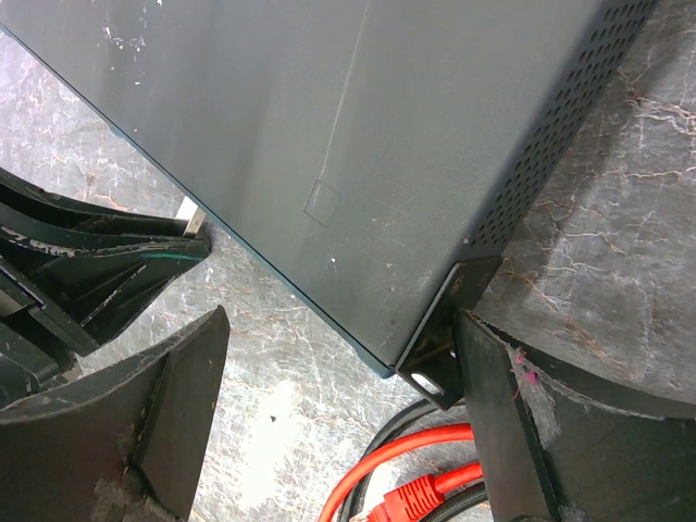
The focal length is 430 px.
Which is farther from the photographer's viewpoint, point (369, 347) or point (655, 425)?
point (369, 347)

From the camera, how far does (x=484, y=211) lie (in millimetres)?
118

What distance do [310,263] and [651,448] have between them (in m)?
0.117

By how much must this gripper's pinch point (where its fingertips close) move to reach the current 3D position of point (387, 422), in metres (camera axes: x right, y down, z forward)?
(0.020, 0.050, 0.039)

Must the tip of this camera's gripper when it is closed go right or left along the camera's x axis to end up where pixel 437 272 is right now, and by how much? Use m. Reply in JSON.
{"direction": "right", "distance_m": 0.029}

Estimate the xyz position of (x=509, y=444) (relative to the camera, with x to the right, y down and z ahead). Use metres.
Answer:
(0.038, 0.043, 0.099)

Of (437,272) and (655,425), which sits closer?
(655,425)

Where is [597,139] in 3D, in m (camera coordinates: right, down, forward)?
(0.081, -0.040, 0.136)

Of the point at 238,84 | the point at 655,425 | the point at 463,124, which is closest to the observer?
the point at 655,425

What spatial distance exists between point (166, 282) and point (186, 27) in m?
0.134

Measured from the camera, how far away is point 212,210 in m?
0.189

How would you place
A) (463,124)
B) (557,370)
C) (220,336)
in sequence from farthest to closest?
1. (220,336)
2. (463,124)
3. (557,370)

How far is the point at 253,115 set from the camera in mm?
170

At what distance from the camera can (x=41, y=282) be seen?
18.5 centimetres

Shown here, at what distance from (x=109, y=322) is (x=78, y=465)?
18.2cm

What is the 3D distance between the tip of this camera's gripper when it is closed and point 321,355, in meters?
0.068

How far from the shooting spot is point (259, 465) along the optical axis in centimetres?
24.4

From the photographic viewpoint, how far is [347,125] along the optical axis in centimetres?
14.2

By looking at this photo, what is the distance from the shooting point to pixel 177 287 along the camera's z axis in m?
0.286

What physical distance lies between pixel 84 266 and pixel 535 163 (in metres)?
0.196

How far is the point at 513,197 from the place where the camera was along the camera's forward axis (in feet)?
0.420

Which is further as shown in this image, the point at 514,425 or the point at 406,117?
the point at 406,117

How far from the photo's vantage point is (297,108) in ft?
0.510

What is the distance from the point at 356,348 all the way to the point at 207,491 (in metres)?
0.202

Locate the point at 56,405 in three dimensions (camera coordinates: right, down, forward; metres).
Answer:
(-0.050, 0.025, 0.072)

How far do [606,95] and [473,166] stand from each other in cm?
5.7

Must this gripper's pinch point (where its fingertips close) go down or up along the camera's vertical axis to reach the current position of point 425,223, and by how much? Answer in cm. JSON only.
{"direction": "up", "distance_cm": 3.2}
